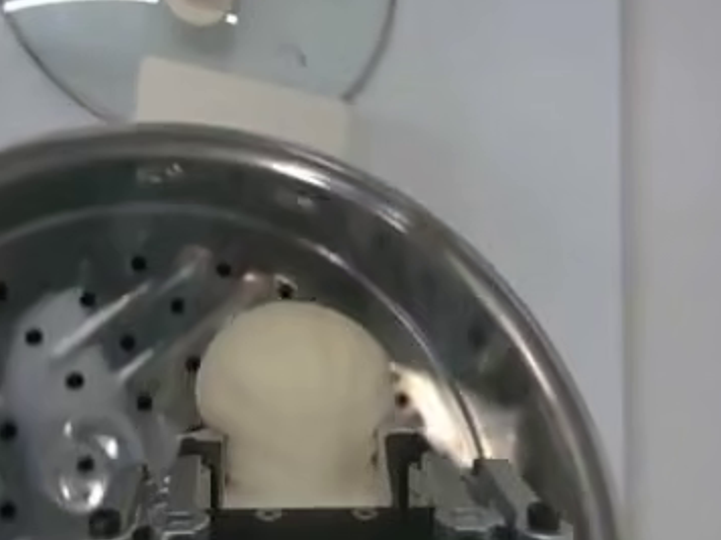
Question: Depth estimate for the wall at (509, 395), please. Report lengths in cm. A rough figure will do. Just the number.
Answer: 25

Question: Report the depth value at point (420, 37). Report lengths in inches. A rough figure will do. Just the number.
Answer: 20

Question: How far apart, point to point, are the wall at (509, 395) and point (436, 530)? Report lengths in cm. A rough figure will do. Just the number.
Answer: 11

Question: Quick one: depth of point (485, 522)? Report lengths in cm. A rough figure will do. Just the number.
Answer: 16

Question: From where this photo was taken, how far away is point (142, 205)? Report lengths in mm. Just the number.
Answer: 250

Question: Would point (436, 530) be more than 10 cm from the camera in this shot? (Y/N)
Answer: Y

